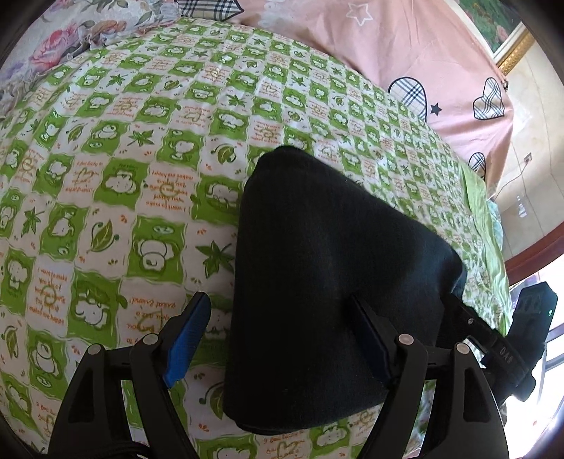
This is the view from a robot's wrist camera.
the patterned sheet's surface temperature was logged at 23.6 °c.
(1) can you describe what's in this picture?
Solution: a dark, folded-looking fabric item lies on a green and white patterned sheet with little sheep on it, with black gripper parts in front and pink and floral fabric at the back.
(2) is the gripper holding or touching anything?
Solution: one of its fingers on the right seems to be touching the dark fabric item, but it's hard to tell if it has a grip on it.
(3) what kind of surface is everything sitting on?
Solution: it's a bed-like surface covered with a patterned cloth.
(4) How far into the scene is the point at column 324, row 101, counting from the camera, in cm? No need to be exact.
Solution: Close to 31 cm.
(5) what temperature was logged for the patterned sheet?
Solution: 23.6 °c
